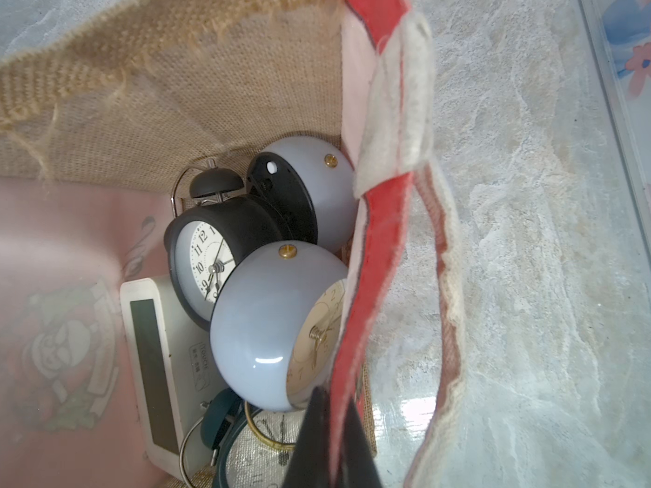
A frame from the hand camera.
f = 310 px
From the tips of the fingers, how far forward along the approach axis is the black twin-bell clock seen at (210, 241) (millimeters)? 119 millimeters
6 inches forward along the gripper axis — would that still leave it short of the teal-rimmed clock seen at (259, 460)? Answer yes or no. No
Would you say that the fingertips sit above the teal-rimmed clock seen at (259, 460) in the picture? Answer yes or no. Yes
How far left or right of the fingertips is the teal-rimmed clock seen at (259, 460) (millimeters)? 57 millimeters left
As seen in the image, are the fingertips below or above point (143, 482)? Above
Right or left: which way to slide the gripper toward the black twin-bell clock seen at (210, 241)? Left
